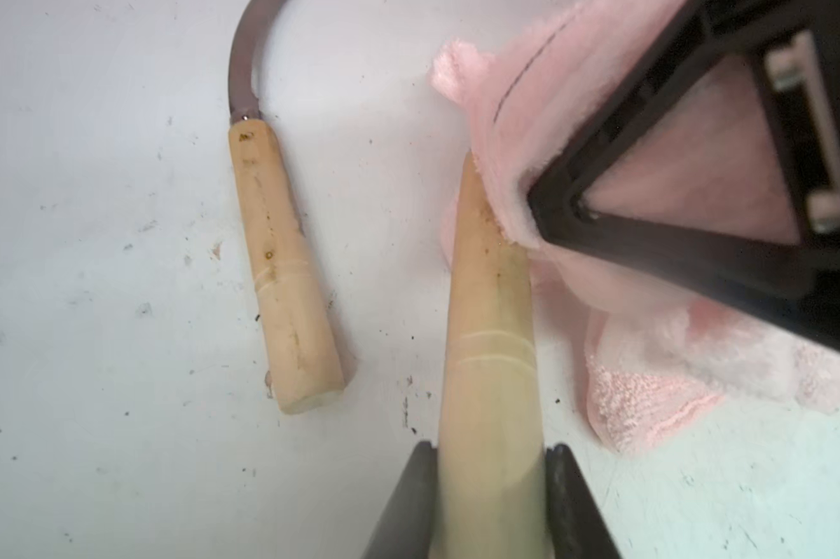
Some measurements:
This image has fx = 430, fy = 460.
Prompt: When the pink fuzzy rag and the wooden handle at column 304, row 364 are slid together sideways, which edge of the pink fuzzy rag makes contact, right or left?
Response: Left

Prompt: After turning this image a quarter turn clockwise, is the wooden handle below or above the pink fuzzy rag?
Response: Above

